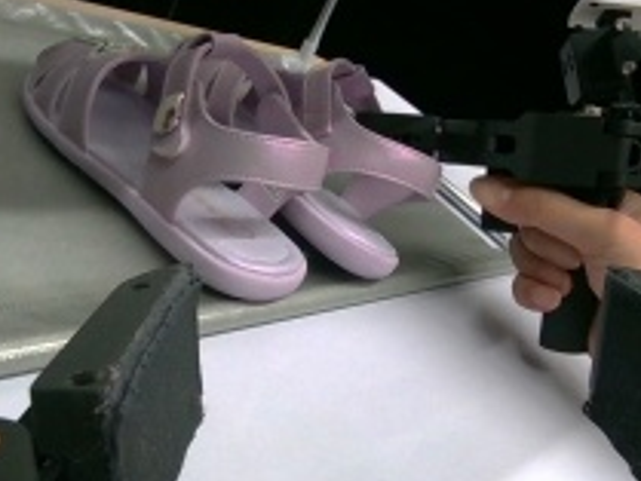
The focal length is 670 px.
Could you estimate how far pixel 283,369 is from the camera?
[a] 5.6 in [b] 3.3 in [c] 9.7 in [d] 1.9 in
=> c
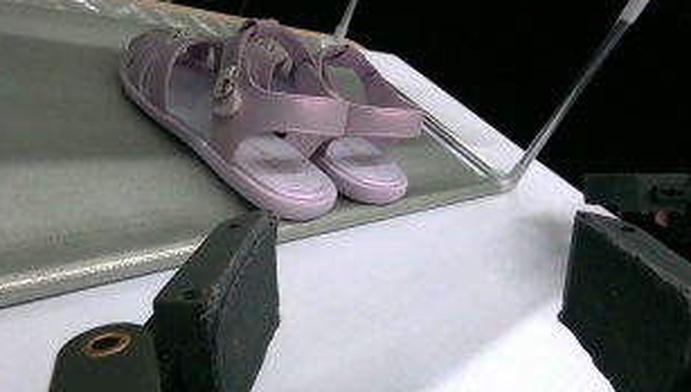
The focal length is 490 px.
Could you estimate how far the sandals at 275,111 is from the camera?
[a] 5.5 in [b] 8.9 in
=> b
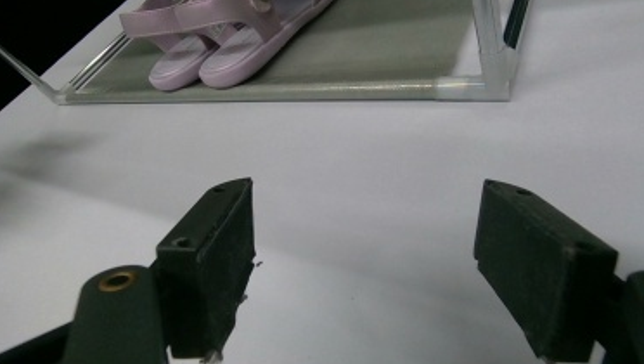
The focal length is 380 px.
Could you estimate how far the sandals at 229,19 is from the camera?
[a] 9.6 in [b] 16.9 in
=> a
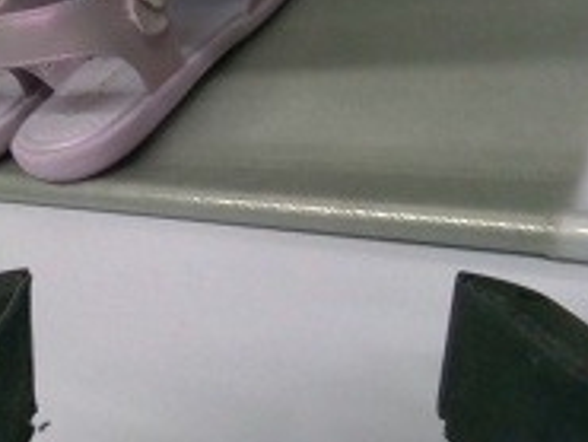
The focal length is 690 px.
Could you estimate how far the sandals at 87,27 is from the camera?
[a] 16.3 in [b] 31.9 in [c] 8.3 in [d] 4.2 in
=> c
